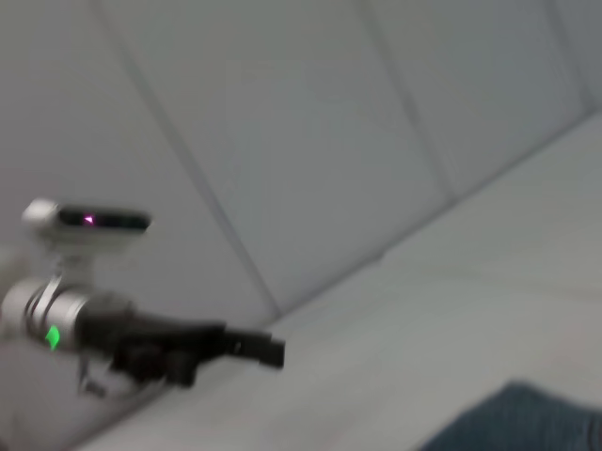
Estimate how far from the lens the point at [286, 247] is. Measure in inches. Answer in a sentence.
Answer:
Seen from the camera, the point at [286, 247] lies at a depth of 36.7 inches.
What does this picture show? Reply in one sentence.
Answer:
A blurry, tilted view of a white and black robot arm with a camera-like device mounted on it, beside a pale surface and a grey-white panelled wall, with something dark blue at the bottom right.
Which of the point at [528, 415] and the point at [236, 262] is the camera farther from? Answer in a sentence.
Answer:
Seen from the camera, of the point at [528, 415] and the point at [236, 262] the further one is the point at [236, 262].
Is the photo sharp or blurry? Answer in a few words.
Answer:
Blurry and out of focus
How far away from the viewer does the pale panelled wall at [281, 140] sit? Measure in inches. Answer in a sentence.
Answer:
Along the camera's viewing axis, the pale panelled wall at [281, 140] is 35.6 inches out.
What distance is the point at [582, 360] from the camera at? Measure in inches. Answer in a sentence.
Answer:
Seen from the camera, the point at [582, 360] lies at a depth of 19.0 inches.
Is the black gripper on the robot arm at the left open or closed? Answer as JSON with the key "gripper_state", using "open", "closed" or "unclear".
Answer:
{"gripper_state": "unclear"}
